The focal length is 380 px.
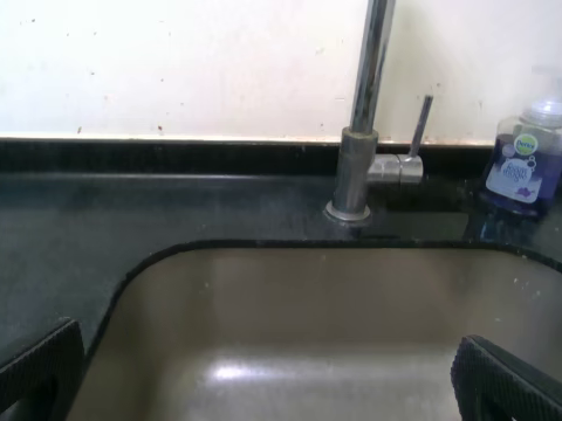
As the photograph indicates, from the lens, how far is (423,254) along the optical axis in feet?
1.35

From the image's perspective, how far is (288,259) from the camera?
15.92 inches

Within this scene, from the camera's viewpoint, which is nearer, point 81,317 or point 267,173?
point 81,317

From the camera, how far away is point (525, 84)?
1.627ft

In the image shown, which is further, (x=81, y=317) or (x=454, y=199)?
(x=454, y=199)

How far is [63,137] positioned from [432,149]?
481 millimetres

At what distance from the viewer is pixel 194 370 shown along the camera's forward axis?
0.43 m

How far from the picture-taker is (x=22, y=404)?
7.4 cm

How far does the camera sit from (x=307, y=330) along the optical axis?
1.476 feet

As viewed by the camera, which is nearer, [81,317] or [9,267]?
[81,317]

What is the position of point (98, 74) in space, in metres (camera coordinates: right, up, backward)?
(-0.216, 0.162, -0.447)

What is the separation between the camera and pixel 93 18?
0.42 m

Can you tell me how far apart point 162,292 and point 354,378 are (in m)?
0.25

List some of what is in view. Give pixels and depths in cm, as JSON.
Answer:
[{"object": "tap", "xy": [369, 107], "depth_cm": 38.1}, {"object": "soap bottle", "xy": [529, 158], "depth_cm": 44.2}, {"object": "pale wall", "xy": [130, 59], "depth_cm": 44.2}]

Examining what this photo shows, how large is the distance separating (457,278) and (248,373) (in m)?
0.26

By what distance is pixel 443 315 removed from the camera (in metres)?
0.45

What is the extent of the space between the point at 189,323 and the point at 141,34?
0.33m

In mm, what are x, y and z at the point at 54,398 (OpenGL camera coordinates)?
(-50, -42, -82)
